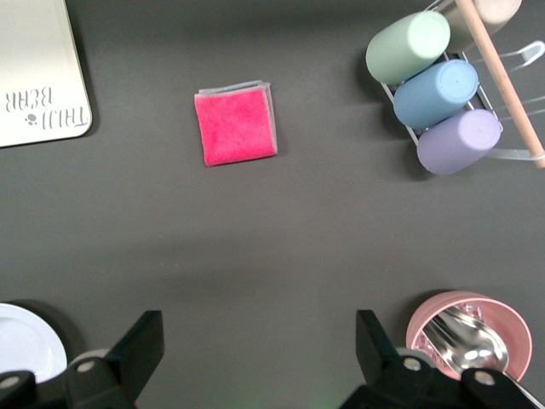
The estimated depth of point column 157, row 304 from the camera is 0.605 m.
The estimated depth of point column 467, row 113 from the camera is 0.394 m.
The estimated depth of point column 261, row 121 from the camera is 0.521 m.
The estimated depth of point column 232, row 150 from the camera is 0.530 m.
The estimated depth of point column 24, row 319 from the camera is 0.587 m.
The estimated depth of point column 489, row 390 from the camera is 0.090 m.
